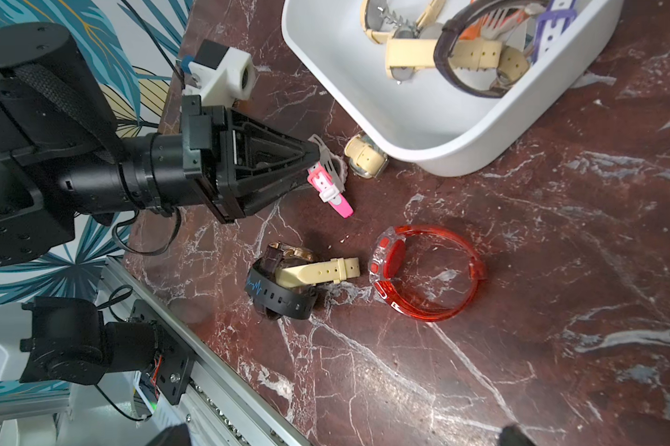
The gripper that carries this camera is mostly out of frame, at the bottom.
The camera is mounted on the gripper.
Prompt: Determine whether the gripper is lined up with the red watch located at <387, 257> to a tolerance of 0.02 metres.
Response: no

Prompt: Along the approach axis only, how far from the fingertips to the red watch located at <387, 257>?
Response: I'd say 14.3 centimetres.

